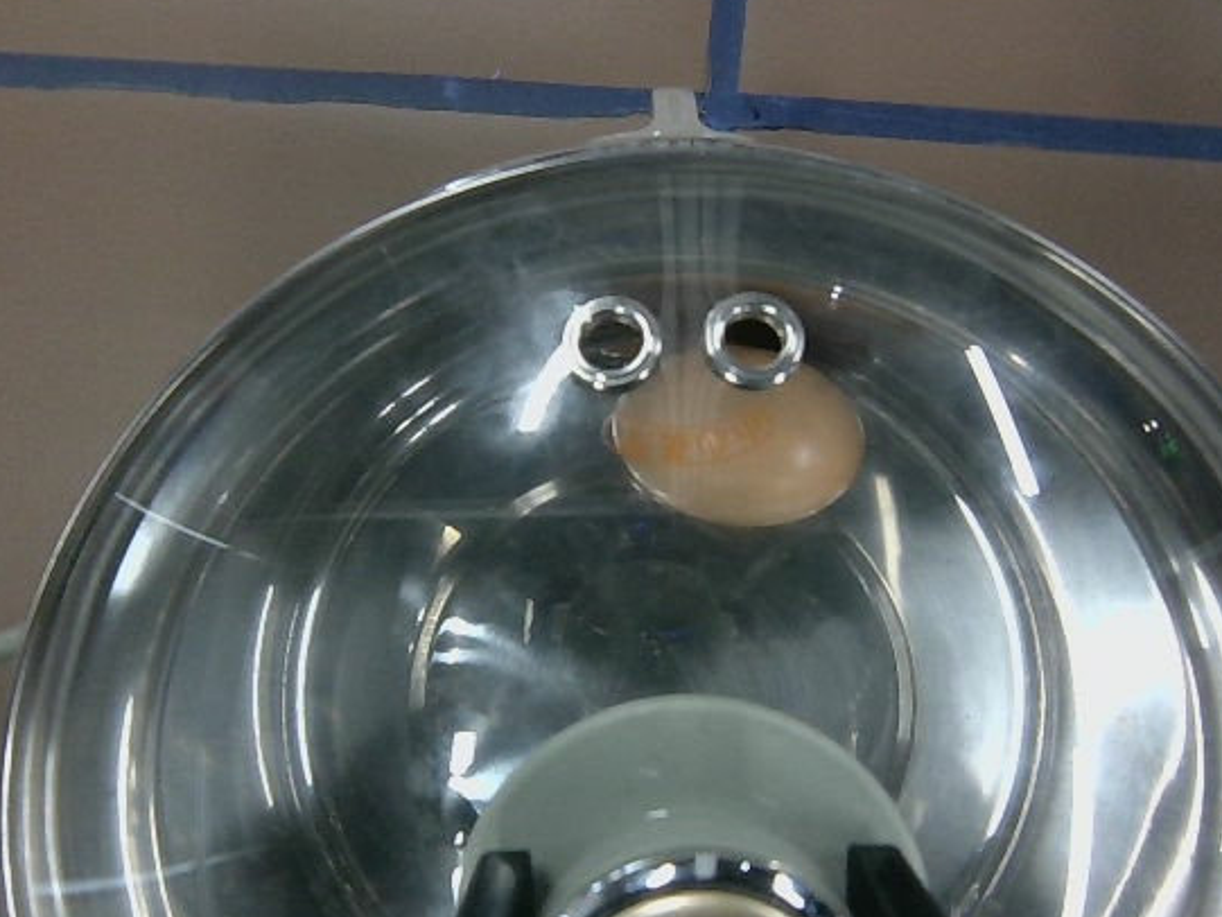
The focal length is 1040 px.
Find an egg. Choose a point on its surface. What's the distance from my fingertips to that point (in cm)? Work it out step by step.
Where the fingertips would meet: pixel (687, 911), depth ≈ 16.0 cm
Egg: pixel (735, 457), depth ≈ 23.4 cm
Ahead = object depth - fingertip depth = 23.4 - 16.0 = 7.4 cm
Right of the fingertips ≈ 1.6 cm
Down from the fingertips ≈ -7.4 cm
Distance = √(ahead² + right² + down²) = √(7.4² + 1.6² + (-7.4)²) = 10.6 cm
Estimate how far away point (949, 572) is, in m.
0.239
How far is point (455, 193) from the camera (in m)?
0.192
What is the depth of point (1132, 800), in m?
0.216
